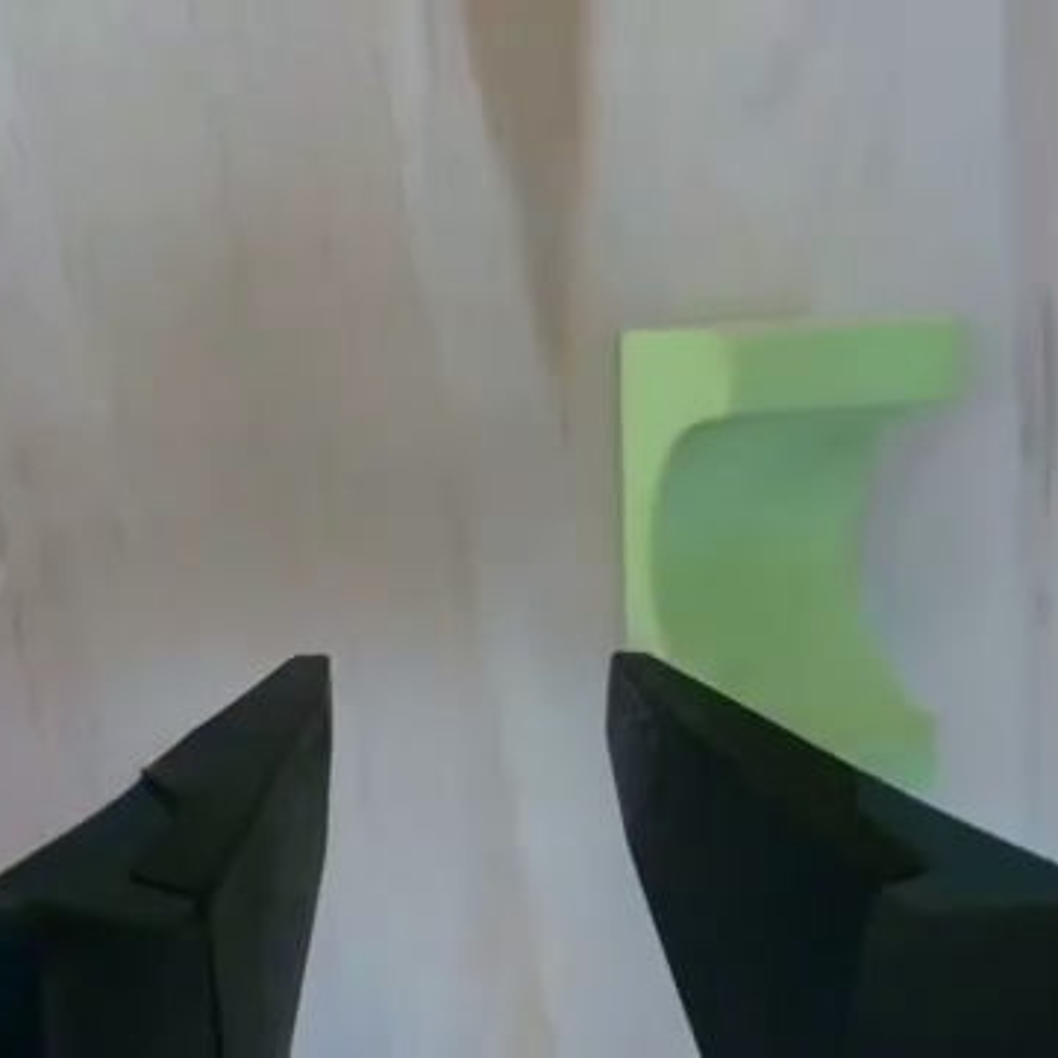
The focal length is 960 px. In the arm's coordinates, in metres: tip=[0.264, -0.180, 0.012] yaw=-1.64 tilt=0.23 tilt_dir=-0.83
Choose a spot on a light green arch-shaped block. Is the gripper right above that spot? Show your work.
Light green arch-shaped block: at (777, 530)
Going straight down, the gripper lands at: (434, 633)
Error right in the image: about 0.051 m
Error up in the image: about 0.015 m
Image right, in the arm's axes = (cos(yaw), sin(yaw)) = (cos(-1.64), sin(-1.64)) = (-0.069, -0.998)
Image up, in the arm's axes = (-sin(yaw), cos(yaw)) = (0.998, -0.069)
Move = error right * image right + error up * image up = 0.051 * (-0.069, -0.998) + 0.015 * (0.998, -0.069) = (0.011, -0.052) m
Goal = tip + move = (0.264, -0.180) + (0.011, -0.052) = (0.275, -0.232) m
Length of the move = sqrt(0.011^2 + (-0.052)^2) = 0.053 m
Lined up (within 0.02 m)? 0.053 >= 0.02, so no
